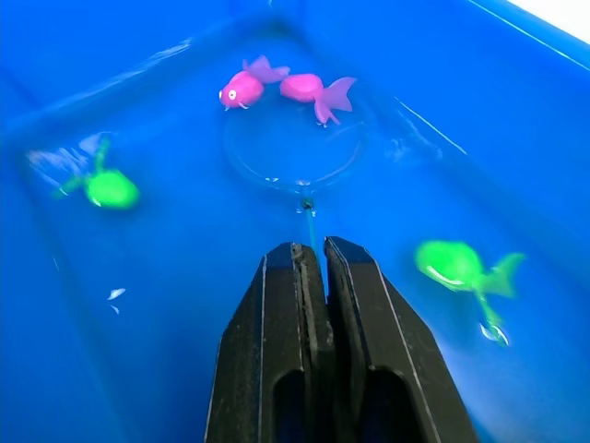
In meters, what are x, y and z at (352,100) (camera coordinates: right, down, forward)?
(0.027, -0.055, 0.169)

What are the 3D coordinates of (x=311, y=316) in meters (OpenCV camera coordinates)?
(0.003, 0.018, 0.066)

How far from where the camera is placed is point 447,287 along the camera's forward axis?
12.6cm

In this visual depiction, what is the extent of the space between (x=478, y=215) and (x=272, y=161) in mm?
87

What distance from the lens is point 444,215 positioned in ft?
0.468

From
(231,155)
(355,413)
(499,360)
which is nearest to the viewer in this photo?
(355,413)

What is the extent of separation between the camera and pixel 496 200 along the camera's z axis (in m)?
0.142

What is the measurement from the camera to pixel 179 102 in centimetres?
17.8

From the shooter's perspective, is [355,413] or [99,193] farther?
[99,193]

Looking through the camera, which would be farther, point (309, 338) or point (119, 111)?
point (119, 111)

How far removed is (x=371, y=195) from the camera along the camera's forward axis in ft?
0.489

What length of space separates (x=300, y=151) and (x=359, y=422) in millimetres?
116

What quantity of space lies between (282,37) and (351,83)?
0.052 metres

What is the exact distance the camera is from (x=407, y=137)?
0.530 ft

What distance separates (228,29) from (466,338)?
181 millimetres

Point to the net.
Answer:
(310,221)

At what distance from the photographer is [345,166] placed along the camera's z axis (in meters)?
0.155

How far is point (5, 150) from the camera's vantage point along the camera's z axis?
0.515 ft
